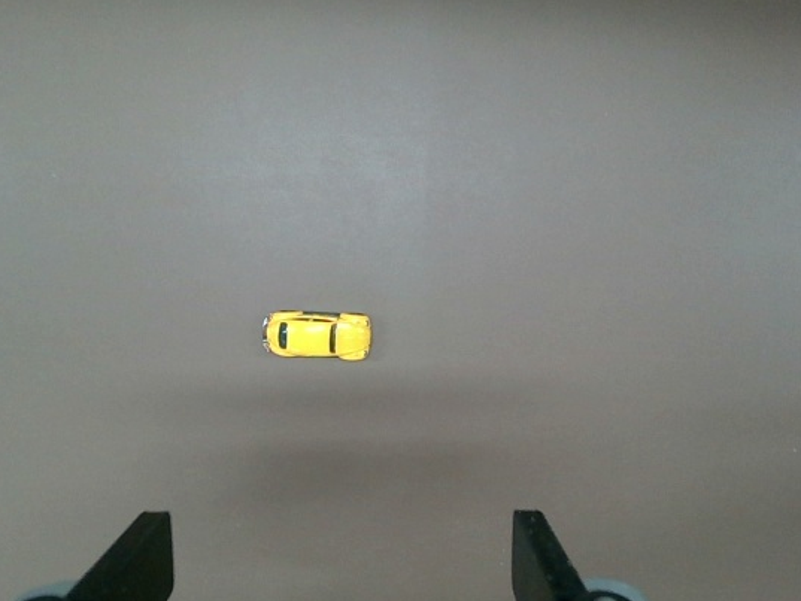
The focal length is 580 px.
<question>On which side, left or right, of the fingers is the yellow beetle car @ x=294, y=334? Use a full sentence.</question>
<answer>The lateral correction needed for the yellow beetle car @ x=294, y=334 is to the left.</answer>
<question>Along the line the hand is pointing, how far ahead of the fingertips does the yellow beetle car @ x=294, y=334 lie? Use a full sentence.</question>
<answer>Along where the gripper points, the separation between its tips and the yellow beetle car @ x=294, y=334 is 41 cm.</answer>
